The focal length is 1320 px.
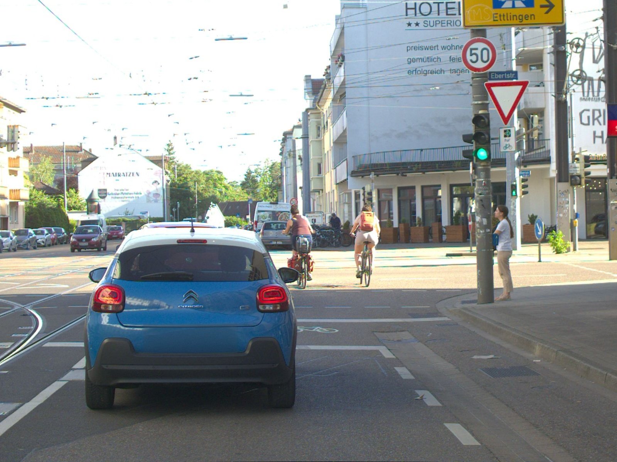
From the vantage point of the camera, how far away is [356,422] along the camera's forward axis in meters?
10.2

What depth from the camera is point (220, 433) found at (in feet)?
31.8

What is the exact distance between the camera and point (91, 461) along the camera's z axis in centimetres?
852

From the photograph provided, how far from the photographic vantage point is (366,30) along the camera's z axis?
238 ft

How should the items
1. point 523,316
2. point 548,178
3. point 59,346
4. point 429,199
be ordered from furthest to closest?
point 429,199 > point 548,178 > point 523,316 > point 59,346

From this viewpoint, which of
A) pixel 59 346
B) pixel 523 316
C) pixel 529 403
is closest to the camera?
pixel 529 403

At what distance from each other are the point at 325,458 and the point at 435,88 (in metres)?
65.1

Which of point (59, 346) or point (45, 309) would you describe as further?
point (45, 309)

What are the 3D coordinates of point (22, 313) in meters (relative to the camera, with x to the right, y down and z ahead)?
(-4.68, 1.34, 21.69)

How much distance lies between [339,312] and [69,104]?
23118mm

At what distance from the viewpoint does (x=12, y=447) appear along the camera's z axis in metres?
9.07

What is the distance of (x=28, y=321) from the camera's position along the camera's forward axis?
19951mm

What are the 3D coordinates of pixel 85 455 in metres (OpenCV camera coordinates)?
(-1.48, 1.48, 8.77)

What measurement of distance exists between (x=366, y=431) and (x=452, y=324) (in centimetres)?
983

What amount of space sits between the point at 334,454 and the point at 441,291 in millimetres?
18070

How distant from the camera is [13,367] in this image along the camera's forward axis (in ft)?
44.8

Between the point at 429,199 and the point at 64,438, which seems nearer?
the point at 64,438

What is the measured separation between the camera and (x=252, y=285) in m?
10.1

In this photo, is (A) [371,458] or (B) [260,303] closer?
(A) [371,458]

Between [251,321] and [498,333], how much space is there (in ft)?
27.3

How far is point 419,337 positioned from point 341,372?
458cm

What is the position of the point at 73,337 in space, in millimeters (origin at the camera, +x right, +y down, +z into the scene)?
(-3030, 1369, 17075)

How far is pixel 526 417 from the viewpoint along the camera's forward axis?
10.4 metres
